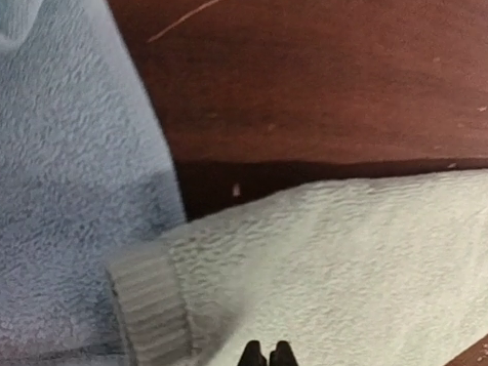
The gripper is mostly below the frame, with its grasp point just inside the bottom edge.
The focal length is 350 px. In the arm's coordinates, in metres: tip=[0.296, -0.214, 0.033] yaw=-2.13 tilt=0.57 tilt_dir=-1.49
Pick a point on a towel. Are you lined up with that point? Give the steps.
Towel: at (51, 174)
Going straight down, the gripper lands at: (244, 331)
Offset right in the image ≈ -0.056 m
Offset up in the image ≈ 0.055 m
Image right, in the arm's axes = (cos(yaw), sin(yaw)) = (cos(-2.13), sin(-2.13)) = (-0.531, -0.848)
Image up, in the arm's axes = (-sin(yaw), cos(yaw)) = (0.848, -0.531)
Move = offset right * image right + offset up * image up = -0.056 * (-0.531, -0.848) + 0.055 * (0.848, -0.531) = (0.076, 0.018) m
Target = tip + move = (0.296, -0.214) + (0.076, 0.018) = (0.372, -0.196) m
Length of the move = sqrt(0.076^2 + 0.018^2) = 0.078 m
Lined up (within 0.02 m)? 0.078 >= 0.02, so no
